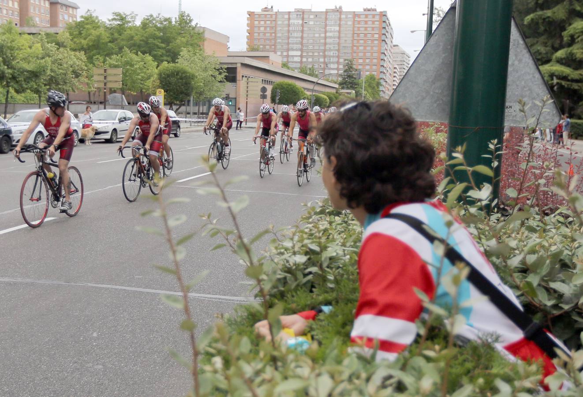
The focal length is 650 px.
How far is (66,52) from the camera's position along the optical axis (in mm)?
58469

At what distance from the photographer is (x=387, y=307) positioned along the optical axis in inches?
60.4

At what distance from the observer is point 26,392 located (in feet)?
12.4

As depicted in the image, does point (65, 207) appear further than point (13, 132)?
No

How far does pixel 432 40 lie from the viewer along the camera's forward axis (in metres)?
4.82

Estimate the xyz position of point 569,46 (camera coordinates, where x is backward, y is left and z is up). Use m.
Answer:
(-40.84, -17.36, 9.46)

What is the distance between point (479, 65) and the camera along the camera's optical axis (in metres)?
4.46

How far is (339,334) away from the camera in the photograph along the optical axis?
181cm

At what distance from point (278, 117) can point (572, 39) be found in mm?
28708

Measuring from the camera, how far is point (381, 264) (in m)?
1.58

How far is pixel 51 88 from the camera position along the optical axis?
50500 millimetres

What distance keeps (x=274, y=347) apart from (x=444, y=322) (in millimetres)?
395

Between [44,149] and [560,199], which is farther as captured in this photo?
[44,149]

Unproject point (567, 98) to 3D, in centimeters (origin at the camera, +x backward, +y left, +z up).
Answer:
(-4062, -1716, 620)

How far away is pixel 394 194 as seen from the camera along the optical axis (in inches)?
72.7

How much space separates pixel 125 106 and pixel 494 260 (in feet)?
210

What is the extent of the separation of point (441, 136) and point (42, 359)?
14.3 m

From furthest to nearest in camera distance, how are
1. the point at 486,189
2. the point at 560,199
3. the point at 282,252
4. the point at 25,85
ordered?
1. the point at 25,85
2. the point at 560,199
3. the point at 282,252
4. the point at 486,189

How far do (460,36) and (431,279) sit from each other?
10.8 feet

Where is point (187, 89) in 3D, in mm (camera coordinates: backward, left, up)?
(-66438, 10549, 11041)

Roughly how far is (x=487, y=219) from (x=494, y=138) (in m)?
1.91

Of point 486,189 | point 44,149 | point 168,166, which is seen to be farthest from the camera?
point 168,166

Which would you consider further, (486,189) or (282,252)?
(282,252)
